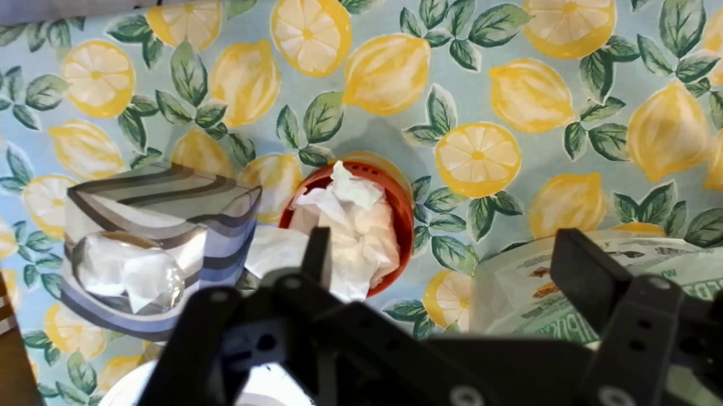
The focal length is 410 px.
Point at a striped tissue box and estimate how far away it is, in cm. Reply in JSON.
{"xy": [184, 207], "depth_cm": 32.0}
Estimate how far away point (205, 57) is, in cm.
40.1
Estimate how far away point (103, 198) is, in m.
0.302
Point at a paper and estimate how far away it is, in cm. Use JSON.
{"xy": [365, 263], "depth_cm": 36.8}
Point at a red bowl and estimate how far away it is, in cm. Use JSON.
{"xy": [403, 207], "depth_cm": 36.9}
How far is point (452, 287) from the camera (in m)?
0.436
